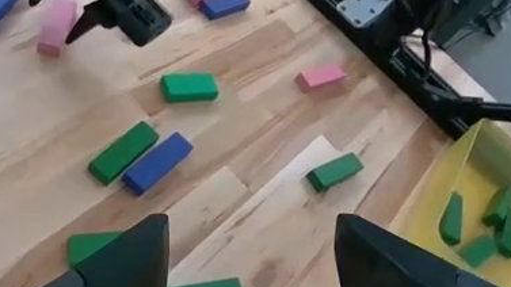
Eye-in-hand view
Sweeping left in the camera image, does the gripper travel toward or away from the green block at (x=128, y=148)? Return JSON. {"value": "toward"}
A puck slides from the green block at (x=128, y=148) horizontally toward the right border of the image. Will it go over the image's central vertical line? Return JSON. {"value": "yes"}
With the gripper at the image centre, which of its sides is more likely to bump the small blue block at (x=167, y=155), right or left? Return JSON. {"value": "left"}
